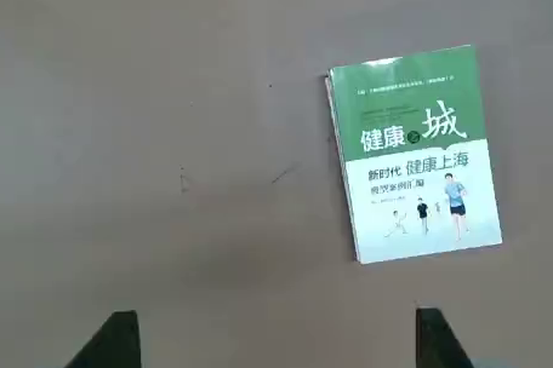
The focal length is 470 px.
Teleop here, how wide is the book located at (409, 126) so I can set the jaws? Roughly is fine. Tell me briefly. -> Roughly 17 cm.
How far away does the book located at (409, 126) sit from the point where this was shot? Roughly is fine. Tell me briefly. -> Its depth is about 56 cm.
